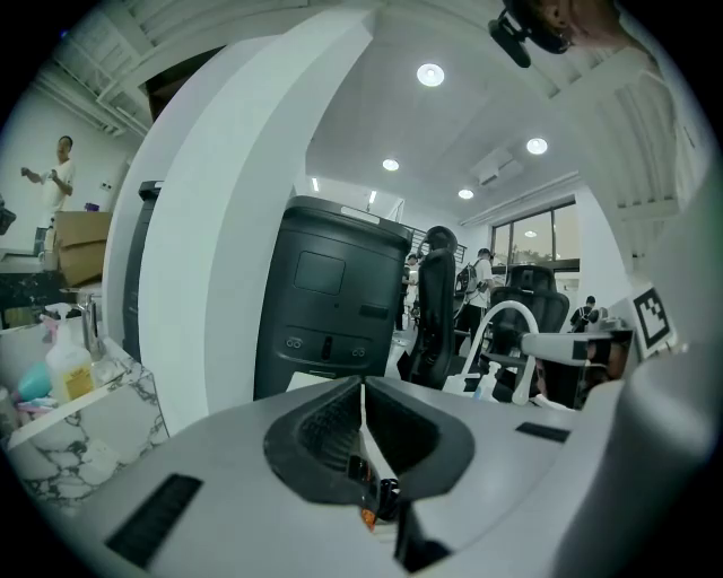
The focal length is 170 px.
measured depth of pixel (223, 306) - 272 mm
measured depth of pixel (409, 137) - 3702 mm
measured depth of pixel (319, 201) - 489 mm
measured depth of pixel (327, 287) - 563 mm
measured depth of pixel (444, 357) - 655 mm
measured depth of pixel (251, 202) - 284 mm
